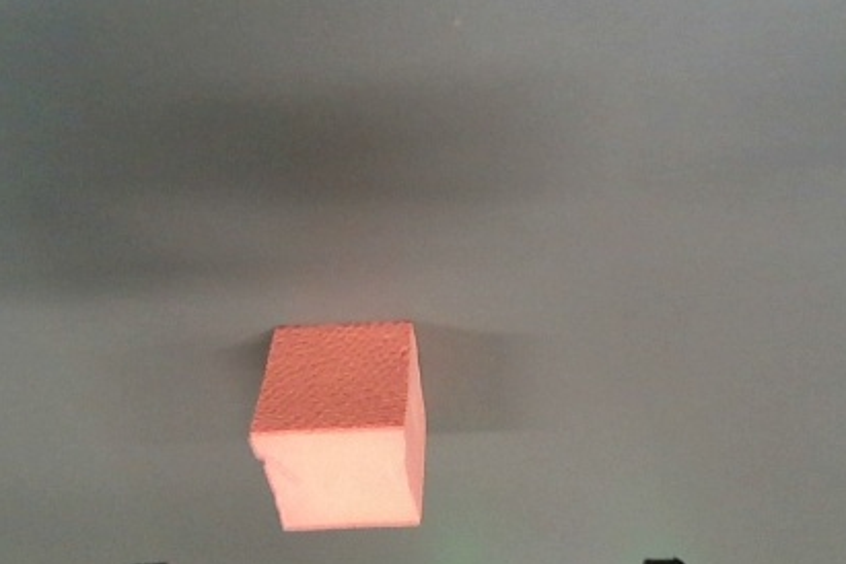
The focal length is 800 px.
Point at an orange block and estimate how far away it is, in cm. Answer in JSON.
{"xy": [340, 425], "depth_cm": 30.1}
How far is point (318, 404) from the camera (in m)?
0.310
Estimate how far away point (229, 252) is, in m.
0.317
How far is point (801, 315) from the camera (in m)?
0.332
